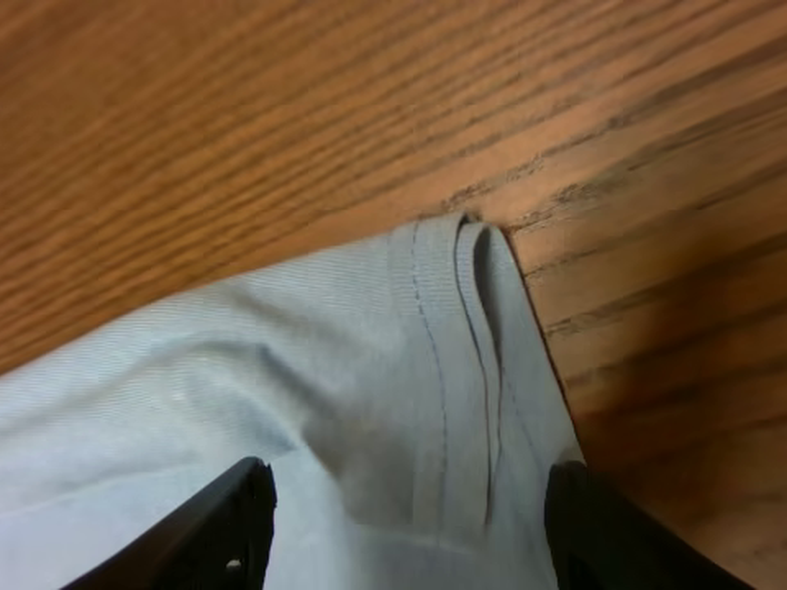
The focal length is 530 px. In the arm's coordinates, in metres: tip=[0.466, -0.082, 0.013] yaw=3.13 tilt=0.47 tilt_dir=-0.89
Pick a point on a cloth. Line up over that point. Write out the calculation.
Cloth: at (350, 366)
Where the gripper would land: (437, 448)
Offset right in the picture ≈ -0.020 m
Offset up in the picture ≈ 0.017 m
Picture right, in the arm's axes = (cos(yaw), sin(yaw)) = (cos(3.13), sin(3.13)) = (-1.000, 0.012)
Picture up, in the arm's axes = (-sin(yaw), cos(yaw)) = (-0.012, -1.000)
Move = offset right × picture right + offset up × picture up = -0.020 × (-1.000, 0.012) + 0.017 × (-0.012, -1.000) = (0.020, -0.017) m
Target = tip + move = (0.466, -0.082) + (0.020, -0.017) = (0.486, -0.099) m
Length of the move = √(0.020² + (-0.017)²) = 0.026 m
Lined up before moving (within 0.02 m)? 0.026 ≥ 0.02, so no
